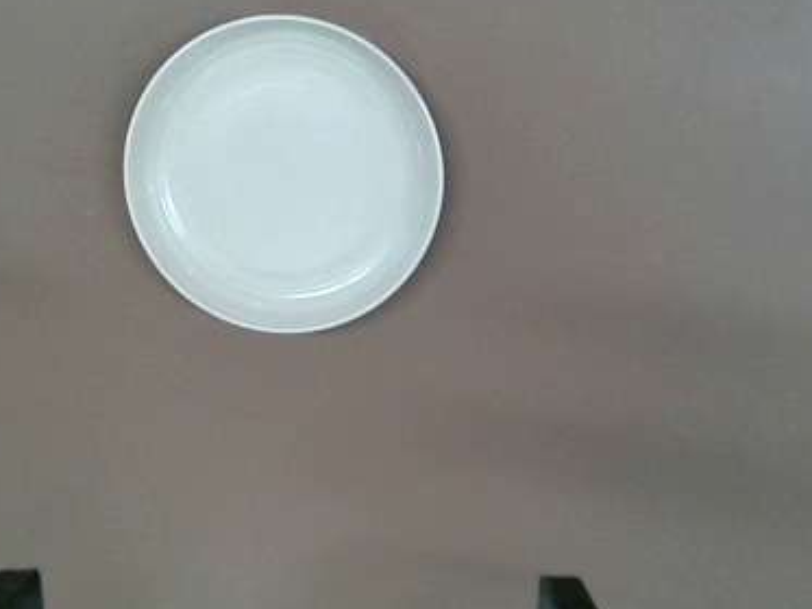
<question>Give your best guess for how wide the plate at (284,148) is. No need to be exact. Use a full sentence.</question>
<answer>The span of the plate at (284,148) from edge to edge is 199 mm.</answer>
